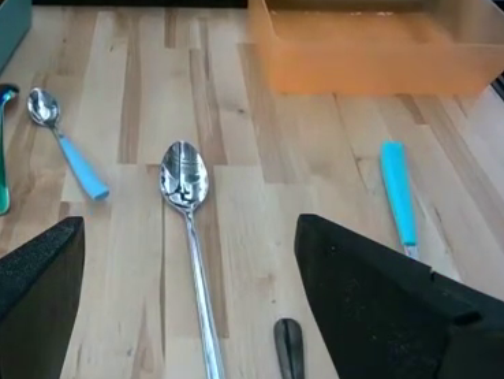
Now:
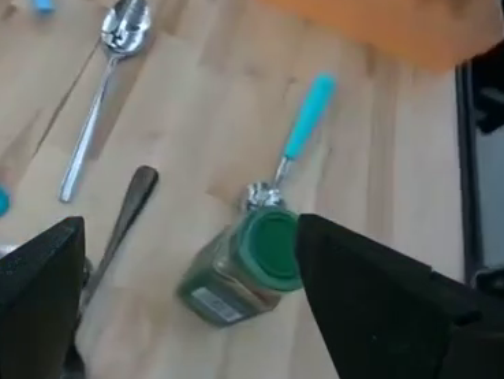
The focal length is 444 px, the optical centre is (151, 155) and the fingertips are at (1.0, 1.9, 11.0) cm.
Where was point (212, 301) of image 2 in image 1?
out of view
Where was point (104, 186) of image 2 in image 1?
[251, 367]
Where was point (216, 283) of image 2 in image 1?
out of view
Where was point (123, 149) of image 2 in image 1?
[247, 310]
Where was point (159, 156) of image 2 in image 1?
[285, 302]
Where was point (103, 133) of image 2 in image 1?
[218, 300]
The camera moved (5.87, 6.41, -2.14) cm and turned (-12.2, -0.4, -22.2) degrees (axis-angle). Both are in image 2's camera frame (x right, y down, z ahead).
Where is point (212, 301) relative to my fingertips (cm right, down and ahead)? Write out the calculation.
Match in image 1: out of view, so can't triangulate
Depth ≈ 26.8 cm
Right of the camera = (x - centre x) · depth / focal length = (212 - 151) · 26.8 / 444 = 3.7 cm
Down from the camera = (y - centre y) · depth / focal length = (301 - 155) · 26.8 / 444 = 8.8 cm
From the fingertips = (right, down, depth) - fingertips = (3.7, 8.8, 26.8) - (1.0, 1.9, 11.0) = (2.7, 6.9, 15.8) cm
Is that point where the fingertips would close? no
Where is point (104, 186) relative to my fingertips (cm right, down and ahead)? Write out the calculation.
Match in image 1: (251, 367)
Lens distortion: small
Corrected for the turn = (251, 367) rotated by (12.2, 0.4, 22.2) degrees = (183, 283)
Shift in y = 283 - 186 = 97 px
Pixels from centre = 283 - 155 = 128 px
Depth = (focal length · move down - pixels from centre · move ahead) / shift = (444 · 6.41 - 128 · (-2.14)) / 97 = (2846.04 - (-273.92)) / 97 = 3119.96 / 97 = 32.2 cm
Right of the camera = (x - centre x) · depth / focal length = (104 - 151) · 32.2 / 444 = -3.4 cm
Down from the camera = (y - centre y) · depth / focal length = (186 - 155) · 32.2 / 444 = 2.2 cm
From the fingertips = (right, down, depth) - fingertips = (-3.4, 2.2, 32.2) - (1.0, 1.9, 11.0) = (-4.4, 0.3, 21.2) cm
Is that point where the fingertips would close? no
